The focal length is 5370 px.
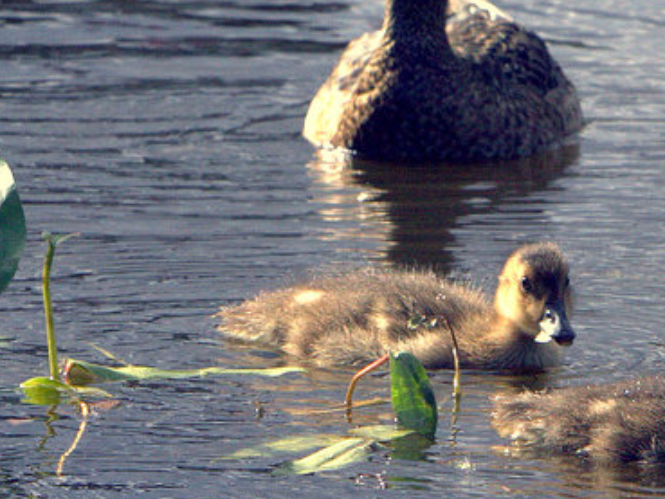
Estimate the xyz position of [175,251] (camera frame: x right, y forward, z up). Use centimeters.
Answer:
(-49, 1666, -1)

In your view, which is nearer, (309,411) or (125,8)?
(309,411)

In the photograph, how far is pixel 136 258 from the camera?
16.4 m

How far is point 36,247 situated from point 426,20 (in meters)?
4.32

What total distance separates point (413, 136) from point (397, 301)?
5.45 m

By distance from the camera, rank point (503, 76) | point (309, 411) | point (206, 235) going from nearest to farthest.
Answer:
point (309, 411), point (206, 235), point (503, 76)

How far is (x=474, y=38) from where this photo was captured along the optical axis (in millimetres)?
21206

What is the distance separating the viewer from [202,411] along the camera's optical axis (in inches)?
544

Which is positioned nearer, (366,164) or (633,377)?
(633,377)

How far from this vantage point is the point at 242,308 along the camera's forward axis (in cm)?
1508

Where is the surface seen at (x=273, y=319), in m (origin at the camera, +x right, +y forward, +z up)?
(-0.16, 14.83, -0.19)

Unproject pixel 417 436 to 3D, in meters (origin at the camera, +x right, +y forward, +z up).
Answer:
(0.21, 13.38, -0.47)

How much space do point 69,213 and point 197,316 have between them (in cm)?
205

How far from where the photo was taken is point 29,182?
18.0 meters

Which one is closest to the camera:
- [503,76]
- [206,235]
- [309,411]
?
[309,411]

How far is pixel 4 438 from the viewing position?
13.4 meters

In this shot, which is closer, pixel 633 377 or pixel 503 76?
pixel 633 377

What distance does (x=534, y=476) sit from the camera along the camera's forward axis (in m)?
13.0

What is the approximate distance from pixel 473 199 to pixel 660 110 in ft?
6.45

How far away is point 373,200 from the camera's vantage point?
1875 cm

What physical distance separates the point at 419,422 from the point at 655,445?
63 cm

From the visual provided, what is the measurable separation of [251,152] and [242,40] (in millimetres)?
3134

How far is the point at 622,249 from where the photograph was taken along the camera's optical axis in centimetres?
1702
